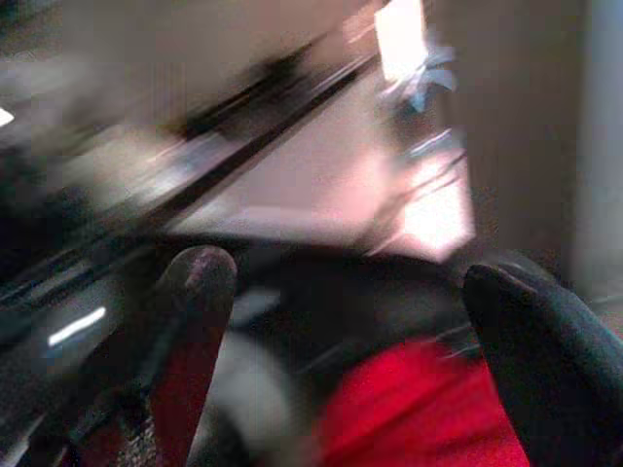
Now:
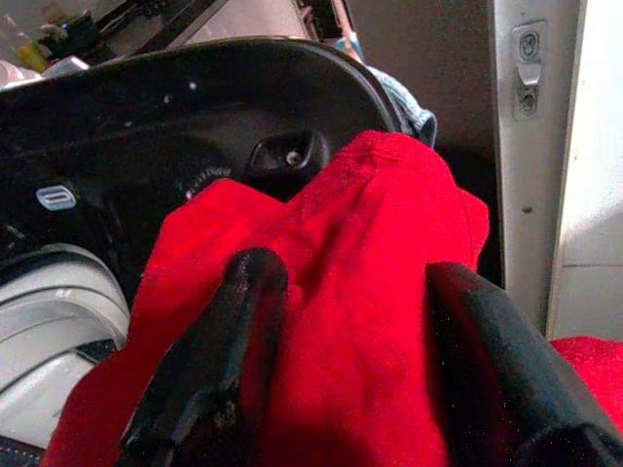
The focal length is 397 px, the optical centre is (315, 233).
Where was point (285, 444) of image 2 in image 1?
out of view
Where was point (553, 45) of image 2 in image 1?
out of view
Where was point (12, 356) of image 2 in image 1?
hidden
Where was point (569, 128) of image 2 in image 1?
out of view
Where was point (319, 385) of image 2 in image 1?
out of view
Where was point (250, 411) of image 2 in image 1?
on the gripper
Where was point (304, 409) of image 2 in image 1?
out of view
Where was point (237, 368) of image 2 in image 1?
on the gripper
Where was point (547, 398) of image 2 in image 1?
on the gripper
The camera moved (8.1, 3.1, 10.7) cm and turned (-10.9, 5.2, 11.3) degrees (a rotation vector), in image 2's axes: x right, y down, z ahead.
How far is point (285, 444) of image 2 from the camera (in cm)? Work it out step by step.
Match in image 1: out of view, so can't triangulate
Depth by eye: about 6.7 cm
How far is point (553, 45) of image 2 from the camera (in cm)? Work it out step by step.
Match in image 1: out of view, so can't triangulate
Depth by eye: about 22.1 cm
